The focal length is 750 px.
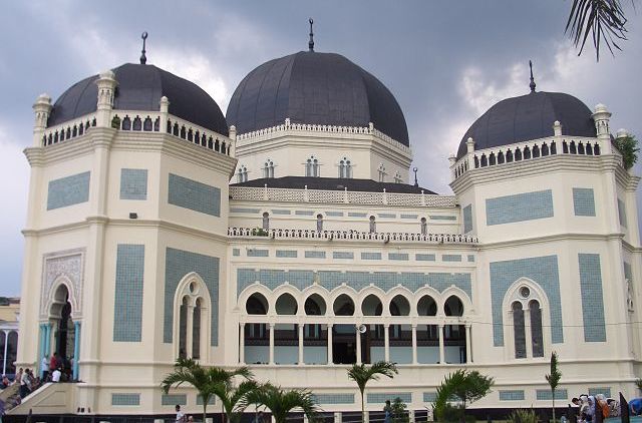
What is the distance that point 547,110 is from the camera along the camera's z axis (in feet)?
103

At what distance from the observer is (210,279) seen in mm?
28766

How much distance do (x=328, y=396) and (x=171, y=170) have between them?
10477mm

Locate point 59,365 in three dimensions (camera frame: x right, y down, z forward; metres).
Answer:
(-9.34, 5.50, 26.77)

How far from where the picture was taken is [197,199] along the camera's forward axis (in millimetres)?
28844

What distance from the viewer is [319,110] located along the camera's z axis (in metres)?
37.5

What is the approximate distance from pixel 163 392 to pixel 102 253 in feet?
17.3

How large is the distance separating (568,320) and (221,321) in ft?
43.8

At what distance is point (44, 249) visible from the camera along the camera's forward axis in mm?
28219

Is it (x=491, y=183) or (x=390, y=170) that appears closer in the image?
(x=491, y=183)

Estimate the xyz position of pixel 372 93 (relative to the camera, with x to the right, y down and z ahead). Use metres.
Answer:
(2.69, -6.13, 38.97)

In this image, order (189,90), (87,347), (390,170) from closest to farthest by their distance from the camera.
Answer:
(87,347) < (189,90) < (390,170)

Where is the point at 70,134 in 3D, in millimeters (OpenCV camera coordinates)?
(-9469, -2903, 28344)

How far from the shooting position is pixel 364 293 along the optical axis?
30.3m

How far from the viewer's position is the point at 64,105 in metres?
29.3

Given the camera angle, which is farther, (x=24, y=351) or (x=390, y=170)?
(x=390, y=170)

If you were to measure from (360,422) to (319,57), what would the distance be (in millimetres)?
20038

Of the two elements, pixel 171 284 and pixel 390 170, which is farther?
pixel 390 170

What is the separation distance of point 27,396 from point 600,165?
23.3m

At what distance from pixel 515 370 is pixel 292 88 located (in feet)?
57.3

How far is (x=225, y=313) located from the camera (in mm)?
29062

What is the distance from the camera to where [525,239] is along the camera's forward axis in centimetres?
3022

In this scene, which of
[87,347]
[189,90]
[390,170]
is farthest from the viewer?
[390,170]
